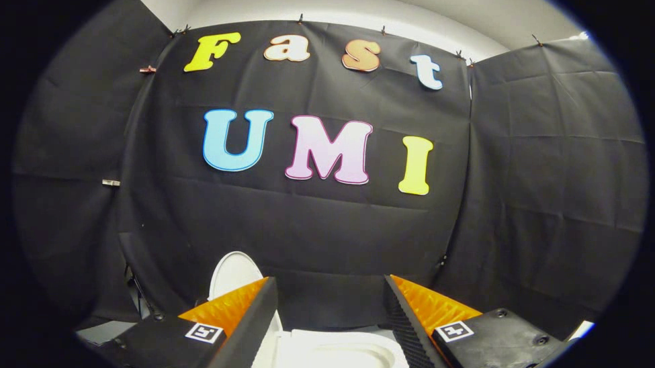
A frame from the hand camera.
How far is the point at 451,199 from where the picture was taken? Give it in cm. That's 104.0 centimeters.
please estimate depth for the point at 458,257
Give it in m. Depth: 1.001 meters.
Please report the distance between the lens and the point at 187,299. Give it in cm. I'd estimate 88.4 centimeters.
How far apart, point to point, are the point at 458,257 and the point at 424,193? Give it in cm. Around 49.5 centimeters, point to point.
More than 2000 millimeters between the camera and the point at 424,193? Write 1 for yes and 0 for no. 0
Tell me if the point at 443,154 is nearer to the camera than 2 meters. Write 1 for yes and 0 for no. 1
